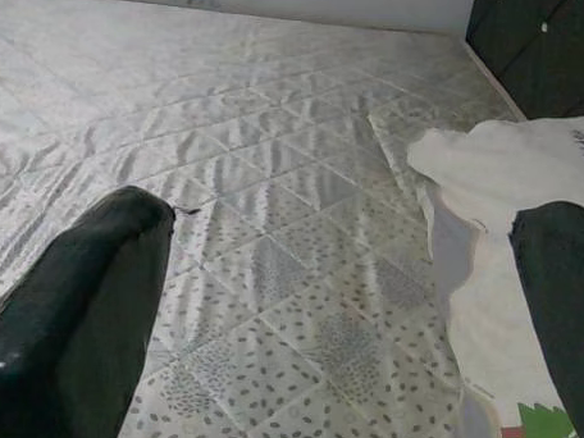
distance camera the surface at (150, 41)
Give it in meters.
Depth: 1.19 meters.
From the camera, how far is the surface at (388, 169), in meters?
It's about 0.85 meters away.
Measure the surface at (306, 314) to the surface at (402, 191), straight line. Give it in meters.
Somewhere around 0.31 meters.
How far does the surface at (402, 191) lie from the point of view of this shot, in meters?
I'd say 0.81 meters.
how far away is the surface at (523, 128) from the camera in this shot
Give it in meters.
The surface at (523, 128) sits about 0.69 meters away.
Is the surface at (306, 314) at less than 0.3 meters from the camera? True or false?
false
Tell me: the surface at (287, 59) or the surface at (470, 209), which is nearer the camera?
The nearer one is the surface at (470, 209).
How much distance lies between the surface at (388, 169) and the surface at (287, 59), point to point, in meters?
Approximately 0.48 meters.
